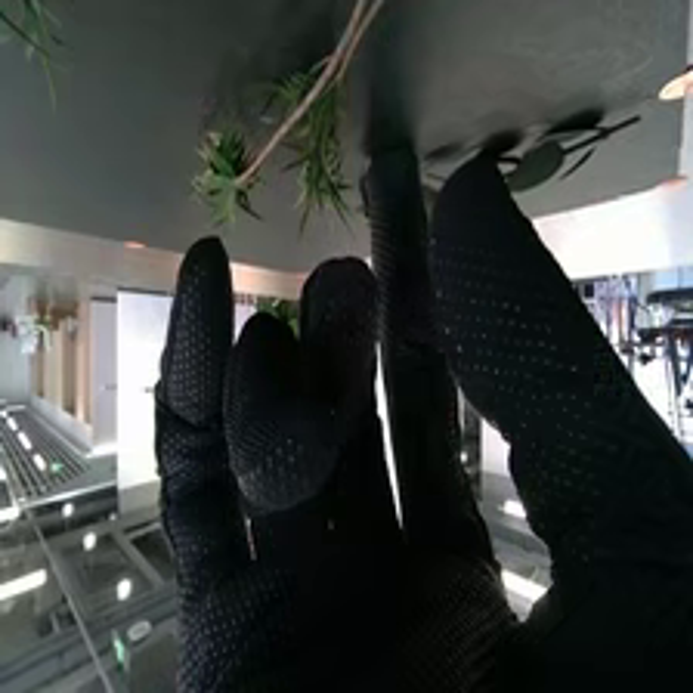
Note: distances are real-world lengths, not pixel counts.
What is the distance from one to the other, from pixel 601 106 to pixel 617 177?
0.068 metres

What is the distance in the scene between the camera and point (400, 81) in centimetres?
10.5

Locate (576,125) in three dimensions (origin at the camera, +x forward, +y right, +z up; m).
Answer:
(0.126, 0.082, 0.045)

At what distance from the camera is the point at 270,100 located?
11.2 centimetres

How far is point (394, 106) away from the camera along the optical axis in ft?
0.376

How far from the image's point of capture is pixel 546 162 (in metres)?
0.138

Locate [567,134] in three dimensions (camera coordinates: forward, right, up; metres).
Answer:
(0.129, 0.081, 0.044)

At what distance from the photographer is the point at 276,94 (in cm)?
10.9

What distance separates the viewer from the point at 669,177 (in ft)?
0.563

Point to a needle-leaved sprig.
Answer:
(317,143)

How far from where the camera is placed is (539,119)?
12.3 cm

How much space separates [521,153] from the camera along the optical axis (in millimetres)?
141

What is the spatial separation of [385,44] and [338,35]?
1.3cm

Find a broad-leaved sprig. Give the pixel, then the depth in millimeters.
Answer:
(536,165), 141 millimeters

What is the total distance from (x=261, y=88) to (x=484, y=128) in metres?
0.078
